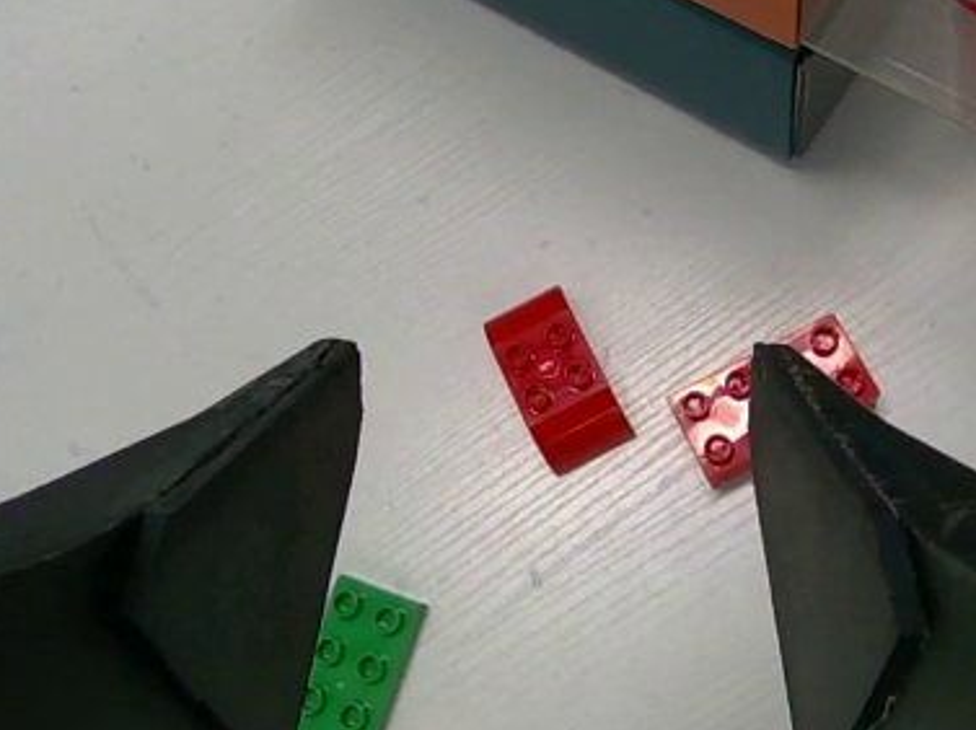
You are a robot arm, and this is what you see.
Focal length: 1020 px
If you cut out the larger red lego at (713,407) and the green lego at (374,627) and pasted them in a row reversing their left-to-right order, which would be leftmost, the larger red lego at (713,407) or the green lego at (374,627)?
the larger red lego
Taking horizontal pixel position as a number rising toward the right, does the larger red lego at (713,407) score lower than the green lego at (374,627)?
no
